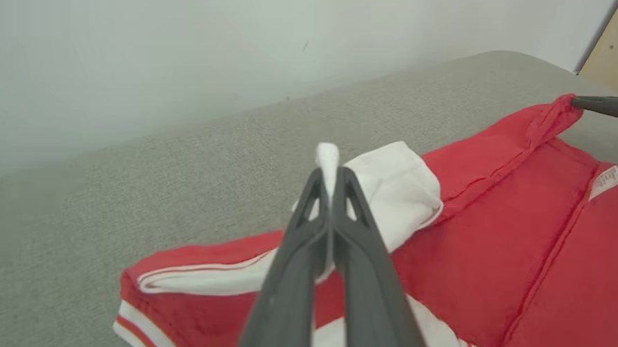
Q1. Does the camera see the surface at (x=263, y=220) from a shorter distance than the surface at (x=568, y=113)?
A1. Yep

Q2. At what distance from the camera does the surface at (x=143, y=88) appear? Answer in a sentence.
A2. The surface at (x=143, y=88) appears at a camera distance of 41.1 centimetres.

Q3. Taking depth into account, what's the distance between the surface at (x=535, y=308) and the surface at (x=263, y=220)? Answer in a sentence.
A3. The distance separating the surface at (x=535, y=308) and the surface at (x=263, y=220) is roughly 18.8 centimetres.

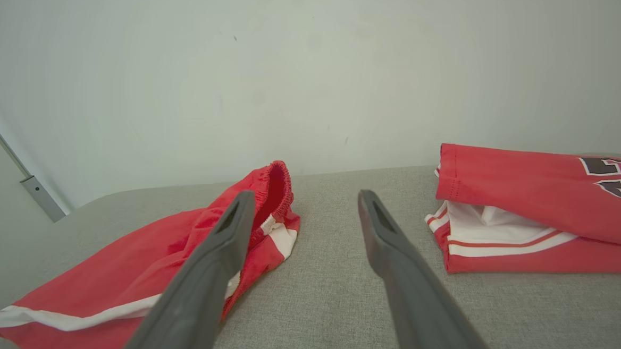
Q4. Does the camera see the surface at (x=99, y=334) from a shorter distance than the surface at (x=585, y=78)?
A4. Yep

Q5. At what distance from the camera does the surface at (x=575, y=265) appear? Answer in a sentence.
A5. The surface at (x=575, y=265) appears at a camera distance of 18.4 centimetres.

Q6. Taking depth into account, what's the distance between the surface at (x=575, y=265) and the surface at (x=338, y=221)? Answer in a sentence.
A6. The distance separating the surface at (x=575, y=265) and the surface at (x=338, y=221) is roughly 20.0 centimetres.

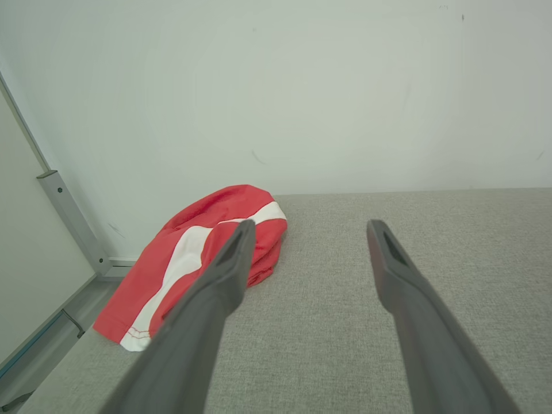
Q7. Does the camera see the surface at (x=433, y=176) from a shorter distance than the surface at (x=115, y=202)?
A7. Yep

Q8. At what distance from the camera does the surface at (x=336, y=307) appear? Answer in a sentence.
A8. The surface at (x=336, y=307) appears at a camera distance of 22.5 centimetres.

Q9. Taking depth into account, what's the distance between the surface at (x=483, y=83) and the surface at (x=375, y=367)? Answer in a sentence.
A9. The distance separating the surface at (x=483, y=83) and the surface at (x=375, y=367) is roughly 49.0 centimetres.

